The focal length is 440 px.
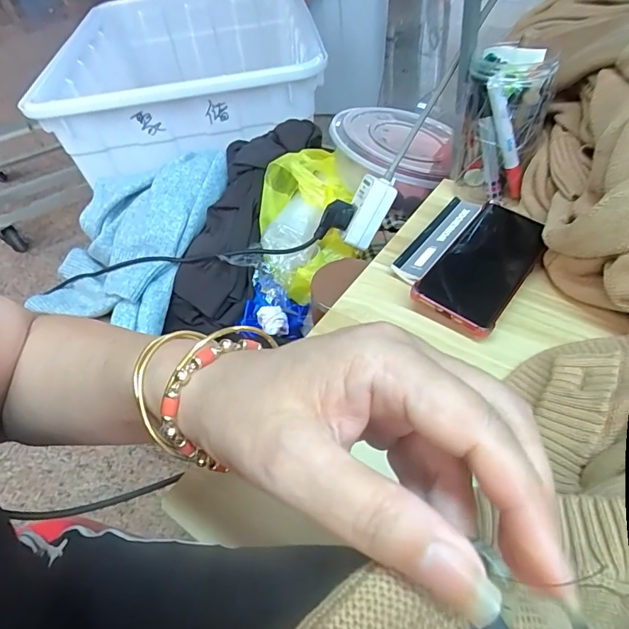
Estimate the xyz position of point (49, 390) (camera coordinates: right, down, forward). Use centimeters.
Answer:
(-14.7, 4.2, 24.3)

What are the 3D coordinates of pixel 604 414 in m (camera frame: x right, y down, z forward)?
(0.198, 0.068, 0.301)

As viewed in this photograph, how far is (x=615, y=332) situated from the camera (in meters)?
0.377

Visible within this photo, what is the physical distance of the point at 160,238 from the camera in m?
0.656

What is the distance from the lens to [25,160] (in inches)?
78.90

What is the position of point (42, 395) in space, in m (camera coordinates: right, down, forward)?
(-0.152, 0.045, 0.246)

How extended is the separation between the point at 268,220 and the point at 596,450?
48.1 cm

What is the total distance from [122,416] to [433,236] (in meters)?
0.354

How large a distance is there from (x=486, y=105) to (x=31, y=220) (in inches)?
76.61

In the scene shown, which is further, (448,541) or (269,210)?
(269,210)

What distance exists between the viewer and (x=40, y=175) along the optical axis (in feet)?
6.574

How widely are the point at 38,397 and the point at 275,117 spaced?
3.224 ft

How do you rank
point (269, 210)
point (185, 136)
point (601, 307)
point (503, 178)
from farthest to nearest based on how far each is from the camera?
point (185, 136), point (269, 210), point (503, 178), point (601, 307)

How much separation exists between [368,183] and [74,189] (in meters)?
1.860

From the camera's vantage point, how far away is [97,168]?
1149mm

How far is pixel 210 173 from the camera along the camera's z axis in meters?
0.694

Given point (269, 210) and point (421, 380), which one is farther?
point (269, 210)

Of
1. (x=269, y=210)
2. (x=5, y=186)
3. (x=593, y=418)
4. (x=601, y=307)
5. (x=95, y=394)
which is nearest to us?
(x=95, y=394)

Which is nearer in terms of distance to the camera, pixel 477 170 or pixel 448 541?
pixel 448 541

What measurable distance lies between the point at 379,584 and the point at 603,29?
0.539m

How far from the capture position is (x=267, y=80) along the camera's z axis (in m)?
1.014

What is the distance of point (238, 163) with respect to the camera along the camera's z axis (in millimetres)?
693

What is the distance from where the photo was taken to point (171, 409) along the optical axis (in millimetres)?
170
